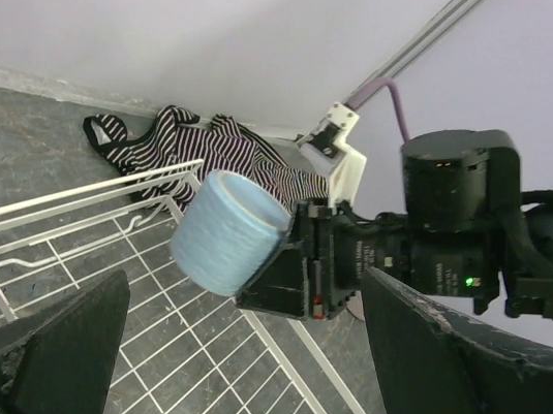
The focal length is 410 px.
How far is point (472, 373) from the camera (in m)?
0.07
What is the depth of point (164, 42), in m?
0.57
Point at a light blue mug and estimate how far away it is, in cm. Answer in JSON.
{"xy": [235, 223], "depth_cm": 33.8}
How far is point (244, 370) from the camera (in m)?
0.53
